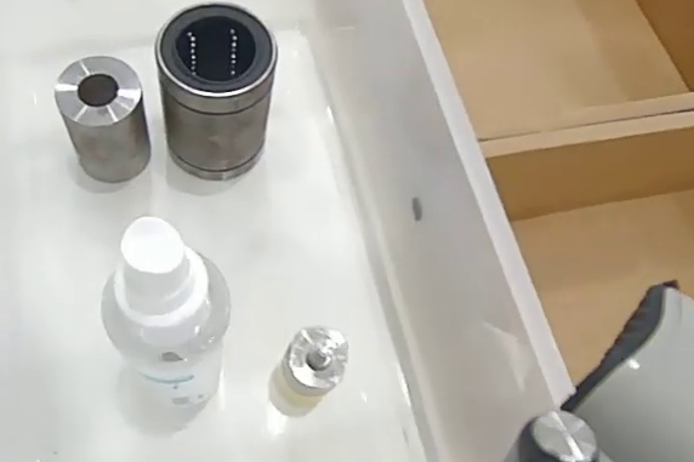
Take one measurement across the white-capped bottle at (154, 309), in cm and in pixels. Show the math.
Physical size ≈ 3.8 cm
Endpoints: (102, 301), (228, 322)
Apparent size = √((228 - 102)² + (322 - 301)²) = 128 px
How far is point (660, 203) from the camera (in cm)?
31.1
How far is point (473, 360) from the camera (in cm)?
21.5
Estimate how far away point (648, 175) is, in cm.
28.7
